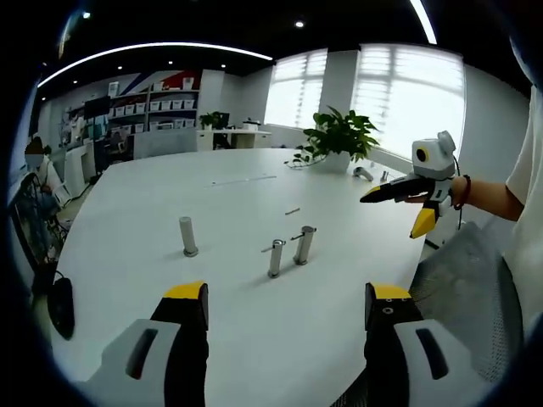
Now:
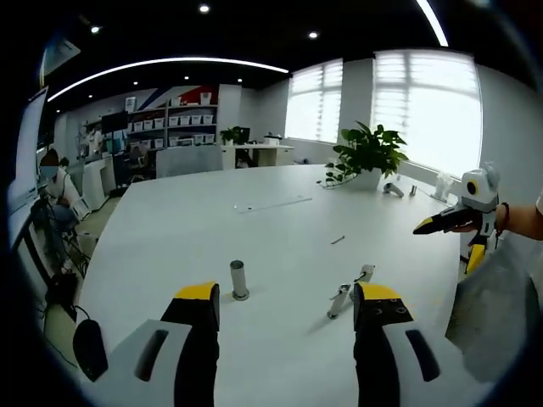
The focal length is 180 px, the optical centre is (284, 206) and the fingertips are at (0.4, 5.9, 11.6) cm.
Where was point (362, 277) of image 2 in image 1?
[301, 237]
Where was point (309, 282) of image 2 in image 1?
[255, 244]
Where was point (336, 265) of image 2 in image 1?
[285, 230]
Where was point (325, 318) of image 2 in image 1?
[265, 276]
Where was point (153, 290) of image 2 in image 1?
[121, 252]
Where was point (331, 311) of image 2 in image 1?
[270, 270]
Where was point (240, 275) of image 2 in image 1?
[189, 232]
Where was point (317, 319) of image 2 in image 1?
[258, 276]
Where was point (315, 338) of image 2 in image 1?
[253, 293]
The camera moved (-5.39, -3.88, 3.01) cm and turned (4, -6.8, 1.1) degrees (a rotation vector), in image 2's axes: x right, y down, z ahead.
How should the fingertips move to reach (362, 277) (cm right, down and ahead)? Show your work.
Same point in image 1: (301, 237)
Lens distortion: too large to triangulate
Estimated depth ≈ 22.8 cm
Right of the camera ≈ 11.4 cm
Down from the camera ≈ 10.3 cm
From the fingertips = (right, down, depth) − fingertips = (11.4, 10.3, 22.8) − (0.4, 5.9, 11.6) = (11.0, 4.4, 11.2) cm
Would the fingertips close on that exact spot? no
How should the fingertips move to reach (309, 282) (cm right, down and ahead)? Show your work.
Same point in image 1: (255, 244)
Lens distortion: small
Without the rotation = (255, 244) rotated by (-4, 6.8, -1.1) degrees = (277, 257)
Disparity in x = 277 − 309 = -32 px
Pixels from centre = 277 − 284 = -7 px
Depth = (focal length × move right − pixels from centre × move ahead) ÷ disparity = (180 × (-5.39) − (-7) × 3.01) ÷ (-32) = (-970.2 − (-21.07)) ÷ (-32) = -949.13 ÷ (-32) = 29.7 cm
Right of the camera ≈ 4.5 cm
Down from the camera ≈ 13.5 cm
From the fingertips = (right, down, depth) − fingertips = (4.5, 13.5, 29.7) − (0.4, 5.9, 11.6) = (4.1, 7.6, 18.1) cm
Would the fingertips close on that exact spot? no
